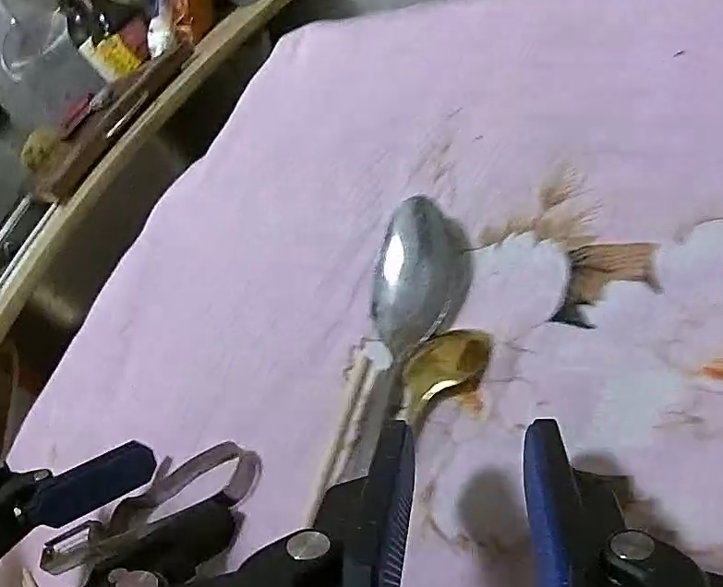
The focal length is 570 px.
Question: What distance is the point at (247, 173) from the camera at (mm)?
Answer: Somewhere near 319 mm.

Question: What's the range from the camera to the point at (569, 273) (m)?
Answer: It's 0.154 m away.

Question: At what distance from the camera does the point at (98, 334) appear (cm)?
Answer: Approximately 32.3 cm.

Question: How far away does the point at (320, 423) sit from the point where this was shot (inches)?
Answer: That's 6.8 in.

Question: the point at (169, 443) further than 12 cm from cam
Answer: yes

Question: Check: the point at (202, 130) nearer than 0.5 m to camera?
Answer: no

